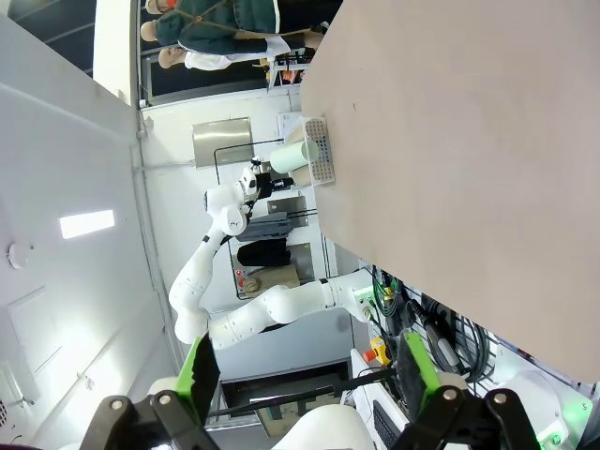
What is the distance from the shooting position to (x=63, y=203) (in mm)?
2110

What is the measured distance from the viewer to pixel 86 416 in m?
1.904

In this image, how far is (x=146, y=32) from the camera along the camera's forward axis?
1708 millimetres

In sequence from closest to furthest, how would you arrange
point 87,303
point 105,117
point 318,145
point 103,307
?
point 318,145, point 87,303, point 103,307, point 105,117

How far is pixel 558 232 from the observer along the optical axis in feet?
0.797

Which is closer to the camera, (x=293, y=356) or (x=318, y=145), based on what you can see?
(x=318, y=145)

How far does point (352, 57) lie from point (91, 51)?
423.0cm

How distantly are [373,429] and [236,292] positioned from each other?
3.254 metres

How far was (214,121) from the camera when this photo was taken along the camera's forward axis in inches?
159.92

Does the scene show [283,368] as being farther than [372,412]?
Yes

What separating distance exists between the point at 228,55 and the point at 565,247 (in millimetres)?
2339

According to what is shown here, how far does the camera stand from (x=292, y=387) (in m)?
4.838

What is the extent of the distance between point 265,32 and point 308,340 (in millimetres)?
3629

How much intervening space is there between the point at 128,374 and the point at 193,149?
2754 millimetres

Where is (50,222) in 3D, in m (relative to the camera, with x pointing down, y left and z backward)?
(-0.101, 1.752, -1.924)

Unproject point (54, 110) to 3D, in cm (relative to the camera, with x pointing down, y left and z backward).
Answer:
(-94.0, 182.3, -192.6)

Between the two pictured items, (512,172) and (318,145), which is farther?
(318,145)

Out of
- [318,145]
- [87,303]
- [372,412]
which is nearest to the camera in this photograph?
[318,145]

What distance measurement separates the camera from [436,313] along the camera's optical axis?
743 millimetres

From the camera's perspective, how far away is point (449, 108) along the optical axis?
37.4cm

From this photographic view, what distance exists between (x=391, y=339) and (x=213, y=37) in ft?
6.163

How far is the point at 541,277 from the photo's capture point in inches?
10.67

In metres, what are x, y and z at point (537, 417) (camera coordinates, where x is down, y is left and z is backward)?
(0.279, -0.366, -0.381)
